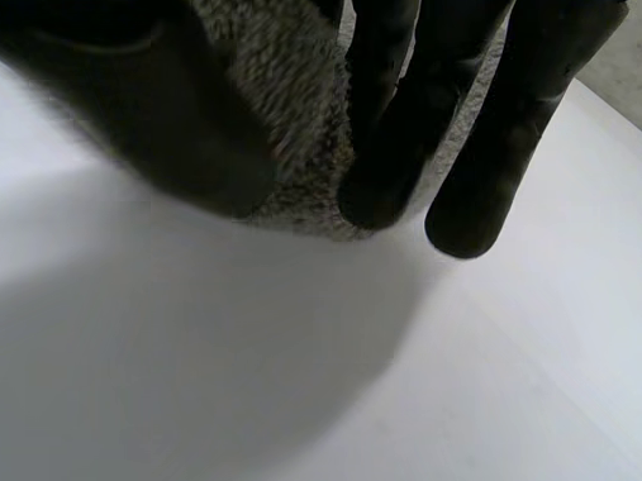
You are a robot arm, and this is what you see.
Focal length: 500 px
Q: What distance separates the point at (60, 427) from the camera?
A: 16.1 cm
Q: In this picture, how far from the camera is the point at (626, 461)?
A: 23.8 cm
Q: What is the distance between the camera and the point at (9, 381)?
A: 16.3 cm
